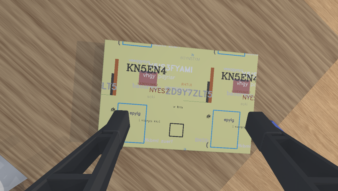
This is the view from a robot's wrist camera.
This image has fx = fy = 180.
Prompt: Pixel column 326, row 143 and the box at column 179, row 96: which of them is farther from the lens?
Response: pixel column 326, row 143

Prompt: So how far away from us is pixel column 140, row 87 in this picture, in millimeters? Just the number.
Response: 281

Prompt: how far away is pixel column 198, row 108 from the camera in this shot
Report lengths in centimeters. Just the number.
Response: 29

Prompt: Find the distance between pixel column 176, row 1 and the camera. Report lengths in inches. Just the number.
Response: 12

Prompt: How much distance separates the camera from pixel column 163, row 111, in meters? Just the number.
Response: 0.28

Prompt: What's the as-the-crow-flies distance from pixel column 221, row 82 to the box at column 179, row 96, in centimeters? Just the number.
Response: 7

